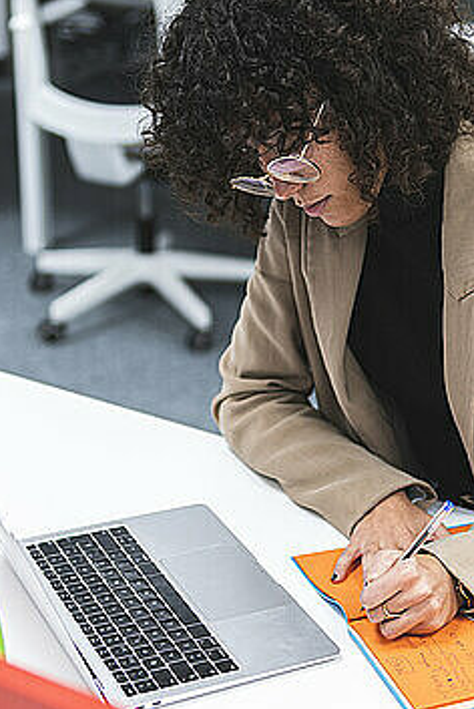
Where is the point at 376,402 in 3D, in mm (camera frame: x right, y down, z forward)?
(144, 50, 1480)

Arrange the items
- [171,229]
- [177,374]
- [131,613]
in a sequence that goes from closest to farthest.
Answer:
[131,613] → [177,374] → [171,229]

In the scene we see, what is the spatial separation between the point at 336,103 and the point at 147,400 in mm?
1864

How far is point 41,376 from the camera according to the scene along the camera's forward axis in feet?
10.3

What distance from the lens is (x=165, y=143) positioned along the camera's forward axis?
1296mm

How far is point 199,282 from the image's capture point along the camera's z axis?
365 centimetres

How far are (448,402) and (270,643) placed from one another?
0.37 metres

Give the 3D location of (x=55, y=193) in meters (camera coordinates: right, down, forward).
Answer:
(-0.54, -0.47, 4.25)

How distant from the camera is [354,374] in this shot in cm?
147

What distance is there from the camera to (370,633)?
1144mm

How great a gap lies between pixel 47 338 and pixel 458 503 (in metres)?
2.00

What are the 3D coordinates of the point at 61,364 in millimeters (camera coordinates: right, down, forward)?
(-392, 23, 3206)

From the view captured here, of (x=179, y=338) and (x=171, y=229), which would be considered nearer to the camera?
(x=179, y=338)

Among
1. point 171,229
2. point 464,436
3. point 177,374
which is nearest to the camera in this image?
point 464,436

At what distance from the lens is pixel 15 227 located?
4012mm

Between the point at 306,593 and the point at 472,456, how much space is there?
0.86 ft

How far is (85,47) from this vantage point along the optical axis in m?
3.52

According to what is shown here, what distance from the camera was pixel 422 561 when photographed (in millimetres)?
1171

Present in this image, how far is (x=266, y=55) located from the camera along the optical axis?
3.87ft

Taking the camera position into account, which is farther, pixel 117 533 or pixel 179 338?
pixel 179 338

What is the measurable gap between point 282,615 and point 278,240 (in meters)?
0.44

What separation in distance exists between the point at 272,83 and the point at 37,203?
254cm

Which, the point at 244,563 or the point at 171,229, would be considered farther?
the point at 171,229
